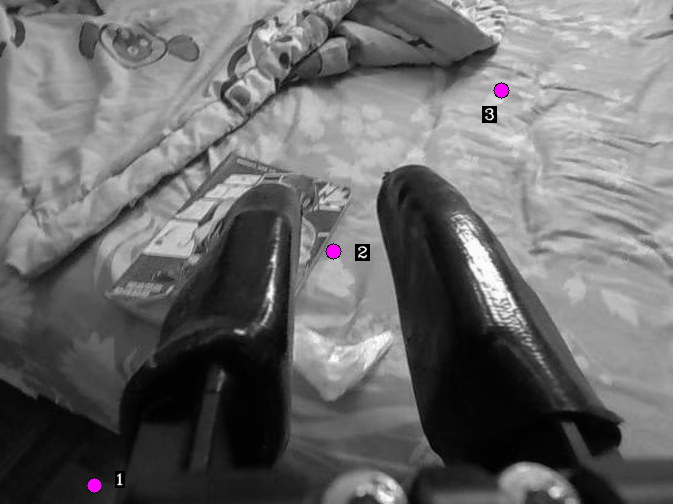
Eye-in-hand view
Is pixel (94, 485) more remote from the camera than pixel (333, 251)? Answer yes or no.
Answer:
yes
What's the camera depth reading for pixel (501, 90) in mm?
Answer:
640 mm
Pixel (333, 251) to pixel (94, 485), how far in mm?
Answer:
601 mm
